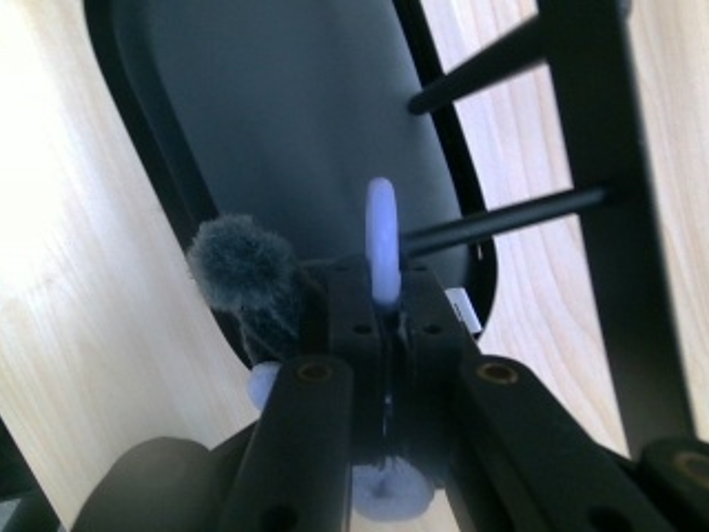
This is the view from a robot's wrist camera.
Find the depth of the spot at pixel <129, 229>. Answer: 0.272 m.
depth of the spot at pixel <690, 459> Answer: 0.057 m.
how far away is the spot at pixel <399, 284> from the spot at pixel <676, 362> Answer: 0.055 m.
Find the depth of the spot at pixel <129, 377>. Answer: 0.294 m.
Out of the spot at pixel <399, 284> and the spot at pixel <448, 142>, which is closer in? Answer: The spot at pixel <399, 284>.
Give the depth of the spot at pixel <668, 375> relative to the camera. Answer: 0.096 m.
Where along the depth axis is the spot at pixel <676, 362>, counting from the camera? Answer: 0.095 m.
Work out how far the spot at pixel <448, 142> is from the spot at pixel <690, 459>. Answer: 0.227 m.
